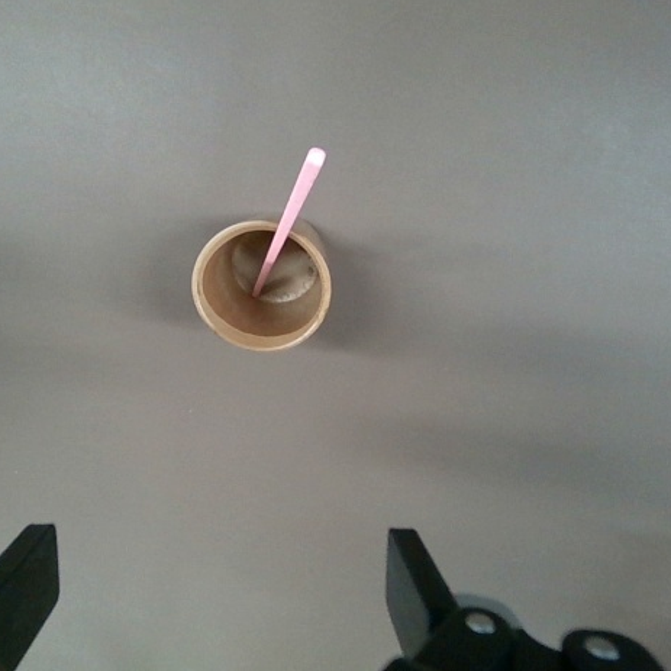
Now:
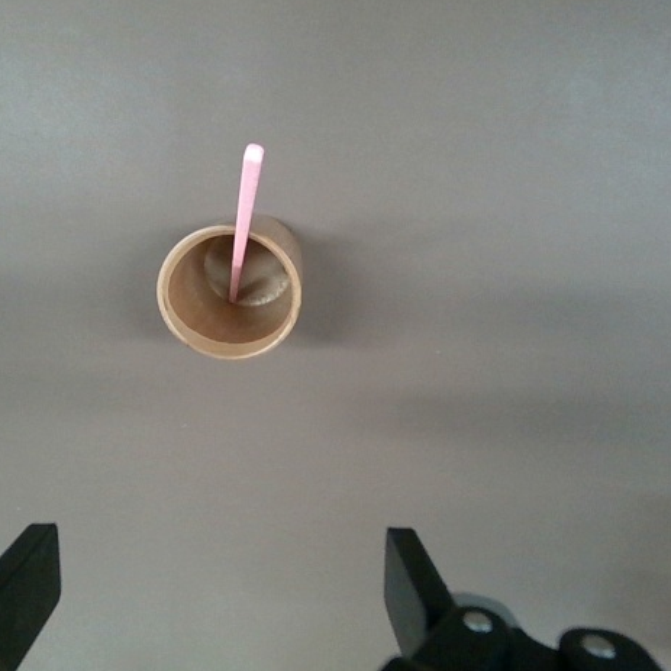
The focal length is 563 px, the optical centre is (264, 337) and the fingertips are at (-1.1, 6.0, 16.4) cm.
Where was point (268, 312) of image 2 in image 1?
[290, 310]
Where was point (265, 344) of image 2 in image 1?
[289, 340]
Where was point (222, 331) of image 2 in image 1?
[246, 322]
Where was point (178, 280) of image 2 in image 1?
[211, 268]
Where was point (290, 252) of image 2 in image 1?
[324, 255]
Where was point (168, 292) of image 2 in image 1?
[203, 277]
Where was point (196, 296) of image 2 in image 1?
[223, 285]
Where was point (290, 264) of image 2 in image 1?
[324, 266]
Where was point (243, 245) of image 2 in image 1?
[281, 242]
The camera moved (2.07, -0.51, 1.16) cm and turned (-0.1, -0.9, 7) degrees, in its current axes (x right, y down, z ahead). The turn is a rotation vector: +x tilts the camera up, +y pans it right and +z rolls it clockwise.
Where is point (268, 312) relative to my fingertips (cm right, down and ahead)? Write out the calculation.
In image 1: (290, 310)
Lens distortion: small
Without the rotation = (290, 310) rotated by (0.1, 0.9, -7) degrees = (295, 305)
Disparity in x = 295 − 268 = 27 px
Pixels from centre = 295 − 264 = 31 px
Depth = (focal length × move right − pixels from centre × move ahead) ÷ disparity = (563 × 2.07 − 31 × 1.16) ÷ 27 = (1165.41 − 35.96) ÷ 27 = 1129.45 ÷ 27 = 41.8 cm
Right of the camera = (x − centre x) × depth ÷ focal length = (268 − 264) × 41.8 ÷ 563 = 0.3 cm
Down from the camera = (y − centre y) × depth ÷ focal length = (312 − 337) × 41.8 ÷ 563 = -1.9 cm
Offset = (right, down, depth) − fingertips = (0.3, -1.9, 41.8) − (-1.1, 6.0, 16.4) = (1.4, -7.9, 25.4) cm
Would closing now pinch that exact spot? no
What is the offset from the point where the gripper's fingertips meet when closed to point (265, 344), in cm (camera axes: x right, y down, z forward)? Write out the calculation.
In image 1: (289, 340)
Lens distortion: small
Without the rotation = (289, 340) rotated by (0.1, 0.9, -7) degrees = (298, 335)
Disparity in x = 298 − 265 = 33 px
Pixels from centre = 298 − 264 = 34 px
Depth = (focal length × move right − pixels from centre × move ahead) ÷ disparity = (563 × 2.07 − 34 × 1.16) ÷ 33 = (1165.41 − 39.44) ÷ 33 = 1125.97 ÷ 33 = 34.1 cm
Right of the camera = (x − centre x) × depth ÷ focal length = (265 − 264) × 34.1 ÷ 563 = 0.1 cm
Down from the camera = (y − centre y) × depth ÷ focal length = (344 − 337) × 34.1 ÷ 563 = 0.4 cm
Offset = (right, down, depth) − fingertips = (0.1, 0.4, 34.1) − (-1.1, 6.0, 16.4) = (1.2, -5.6, 17.7) cm
Would closing now pinch that exact spot? no
